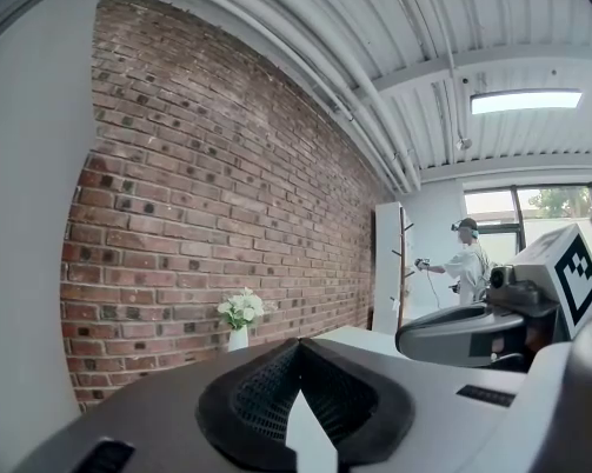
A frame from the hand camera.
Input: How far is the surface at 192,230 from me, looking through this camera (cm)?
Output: Close to 59.2 cm.
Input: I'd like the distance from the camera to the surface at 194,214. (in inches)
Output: Estimated at 23.8 in.
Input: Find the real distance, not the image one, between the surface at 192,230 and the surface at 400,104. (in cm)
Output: Around 217.7 cm.
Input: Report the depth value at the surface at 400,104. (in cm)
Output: It's about 148.5 cm away.
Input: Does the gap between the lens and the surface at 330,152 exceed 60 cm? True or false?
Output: true
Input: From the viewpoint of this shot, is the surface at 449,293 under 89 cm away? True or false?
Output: false
